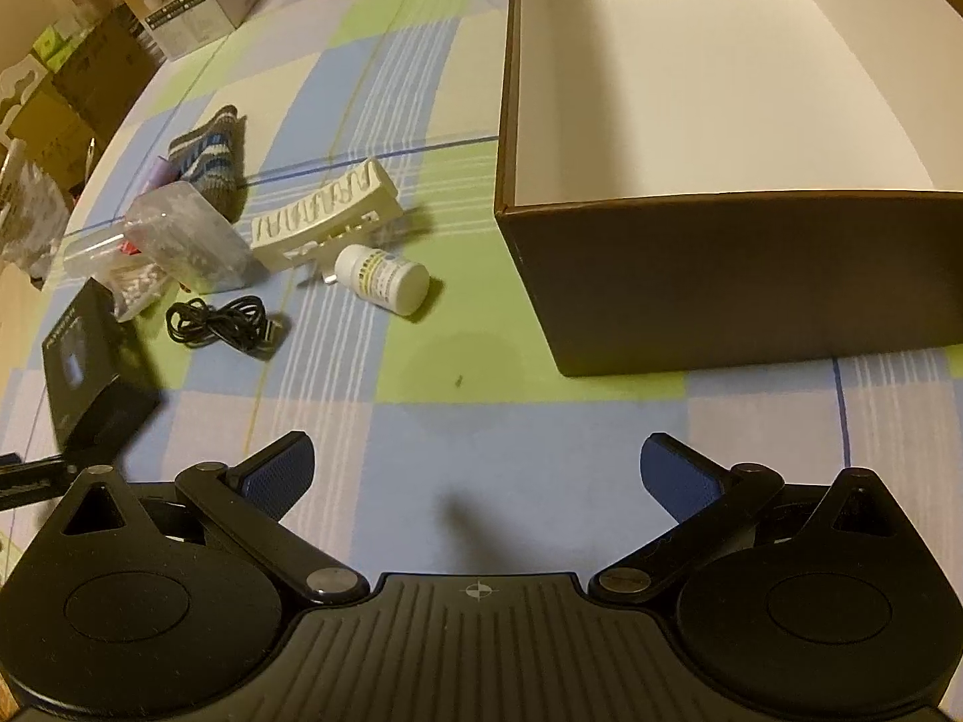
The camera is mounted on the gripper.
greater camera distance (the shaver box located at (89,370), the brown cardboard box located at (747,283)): The shaver box.
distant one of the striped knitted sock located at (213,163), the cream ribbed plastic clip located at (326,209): The striped knitted sock.
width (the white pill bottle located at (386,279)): 2.7 cm.
